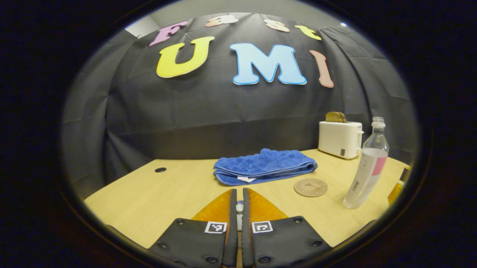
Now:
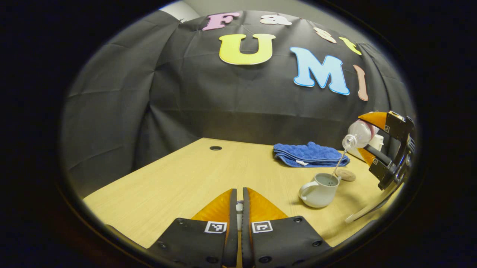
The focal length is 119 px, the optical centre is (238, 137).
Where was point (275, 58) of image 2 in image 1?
[213, 60]
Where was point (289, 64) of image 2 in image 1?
[228, 64]
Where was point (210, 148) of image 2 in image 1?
[155, 170]
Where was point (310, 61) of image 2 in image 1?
[254, 54]
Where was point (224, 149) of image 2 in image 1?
[168, 170]
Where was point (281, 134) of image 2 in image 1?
[229, 145]
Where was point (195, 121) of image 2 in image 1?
[143, 143]
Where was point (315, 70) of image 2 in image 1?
[259, 64]
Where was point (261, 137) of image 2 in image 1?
[207, 151]
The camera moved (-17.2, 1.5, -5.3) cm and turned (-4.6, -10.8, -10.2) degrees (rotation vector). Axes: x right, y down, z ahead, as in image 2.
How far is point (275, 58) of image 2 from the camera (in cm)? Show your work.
Match in image 1: (213, 60)
Lens distortion: too large to triangulate
Depth ≈ 50.2 cm
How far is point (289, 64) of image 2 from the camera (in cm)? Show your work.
Match in image 1: (228, 64)
Lens distortion: too large to triangulate
Depth ≈ 50.1 cm
